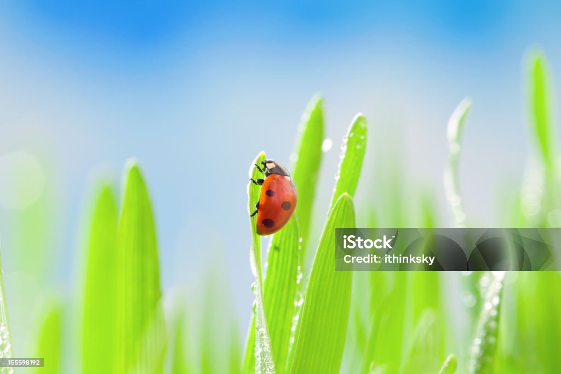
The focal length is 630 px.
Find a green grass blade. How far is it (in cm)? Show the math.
Position in the image: (257, 271)
Opposite edges: (255, 158), (260, 372)
Apparent span = √((260 − 255)² + (372 − 158)²) = 214 px
True span ≈ 1.9 cm
Depth = focal length × true span / apparent span = 630 × 1.9 / 214 = 5.6 cm
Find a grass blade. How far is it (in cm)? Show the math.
Position in the image: (290, 242)
Opposite edges: (250, 368), (318, 96)
Apparent span = √((318 − 250)² + (368 − 96)²) = 280 px
True span ≈ 2.8 cm
Depth = focal length × true span / apparent span = 630 × 2.8 / 280 = 6.3 cm
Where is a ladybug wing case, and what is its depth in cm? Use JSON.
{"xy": [275, 204], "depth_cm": 6.5}
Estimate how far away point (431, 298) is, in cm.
9.3
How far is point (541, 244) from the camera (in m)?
0.09
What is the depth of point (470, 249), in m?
0.09
